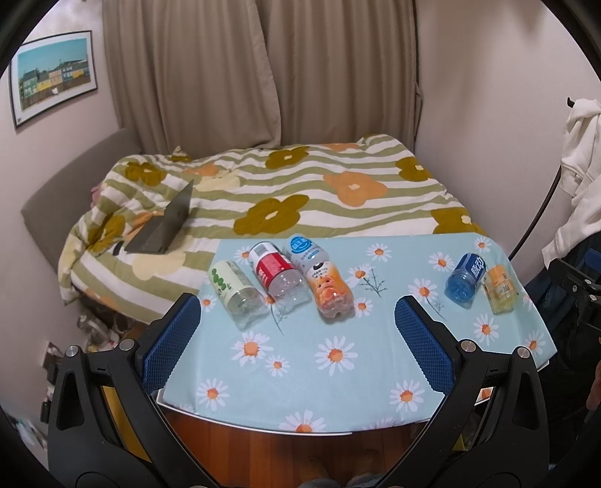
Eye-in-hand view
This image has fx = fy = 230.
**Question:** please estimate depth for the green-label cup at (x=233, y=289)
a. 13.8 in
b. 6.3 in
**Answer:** a. 13.8 in

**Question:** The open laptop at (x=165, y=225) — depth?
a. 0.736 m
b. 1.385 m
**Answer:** a. 0.736 m

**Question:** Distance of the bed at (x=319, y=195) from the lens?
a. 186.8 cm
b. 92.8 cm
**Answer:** b. 92.8 cm

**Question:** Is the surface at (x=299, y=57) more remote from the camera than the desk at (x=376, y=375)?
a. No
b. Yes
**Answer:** b. Yes

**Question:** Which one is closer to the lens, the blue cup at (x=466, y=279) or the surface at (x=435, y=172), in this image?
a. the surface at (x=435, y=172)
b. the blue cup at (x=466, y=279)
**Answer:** b. the blue cup at (x=466, y=279)

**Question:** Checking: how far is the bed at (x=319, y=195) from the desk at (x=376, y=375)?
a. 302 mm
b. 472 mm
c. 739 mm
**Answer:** c. 739 mm

